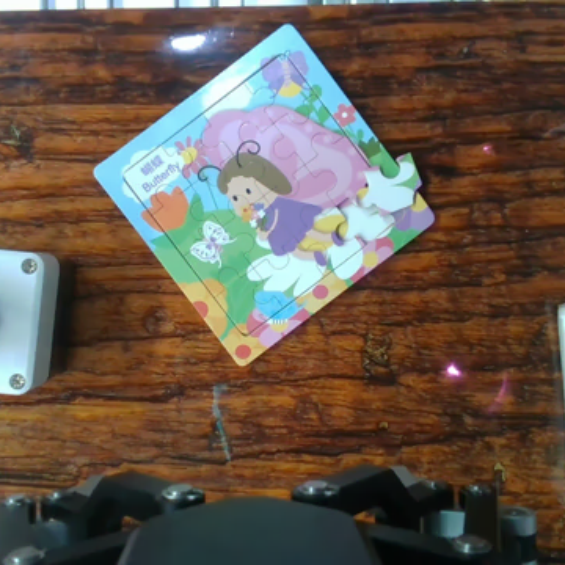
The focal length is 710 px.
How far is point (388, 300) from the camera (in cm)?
41.9
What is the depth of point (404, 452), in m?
0.420
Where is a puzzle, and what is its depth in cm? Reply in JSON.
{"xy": [261, 189], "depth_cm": 41.2}
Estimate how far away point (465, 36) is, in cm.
42.1
